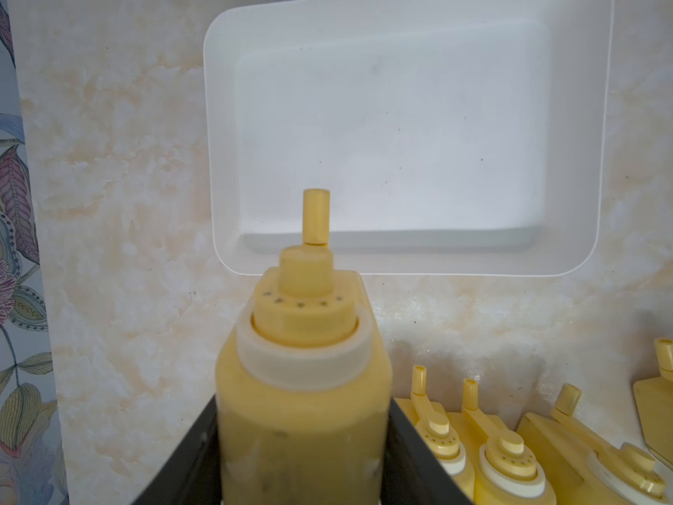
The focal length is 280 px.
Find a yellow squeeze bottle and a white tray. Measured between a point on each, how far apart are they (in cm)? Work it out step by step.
Yellow squeeze bottle: at (598, 473), depth ≈ 17.5 cm
White tray: at (432, 108), depth ≈ 22.7 cm
Gap across the image ≈ 24.8 cm
Depth gap = 22.7 - 17.5 = 5.2 cm
Distance = √(gap across the image² + depth gap²) = √(24.8² + 5.2²) = 25.3 cm
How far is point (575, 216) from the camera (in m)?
0.198
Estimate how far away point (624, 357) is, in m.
0.225
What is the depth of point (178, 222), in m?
0.274
